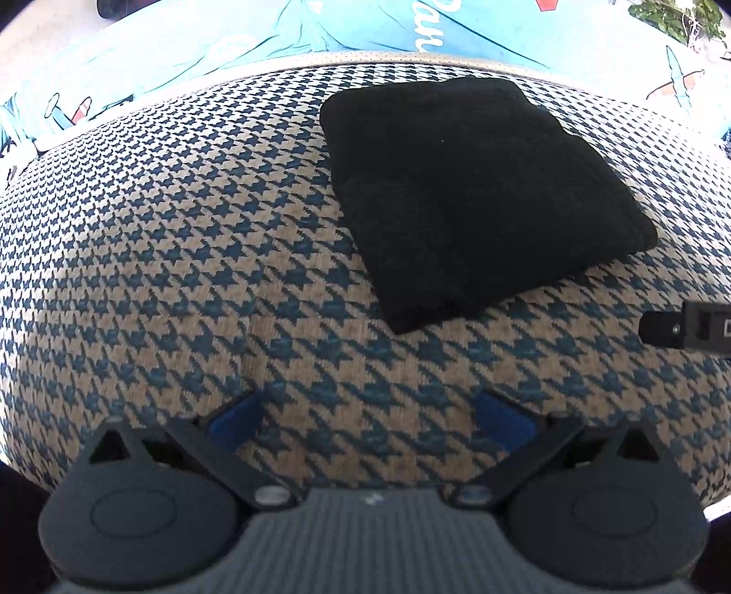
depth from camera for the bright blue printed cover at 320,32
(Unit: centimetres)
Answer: 34.7
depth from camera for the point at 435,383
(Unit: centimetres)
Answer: 15.4
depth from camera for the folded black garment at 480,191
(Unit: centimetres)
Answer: 18.8
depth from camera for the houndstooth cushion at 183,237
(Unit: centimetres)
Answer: 21.4
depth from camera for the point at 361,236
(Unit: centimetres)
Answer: 18.8
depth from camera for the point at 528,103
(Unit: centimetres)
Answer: 23.5
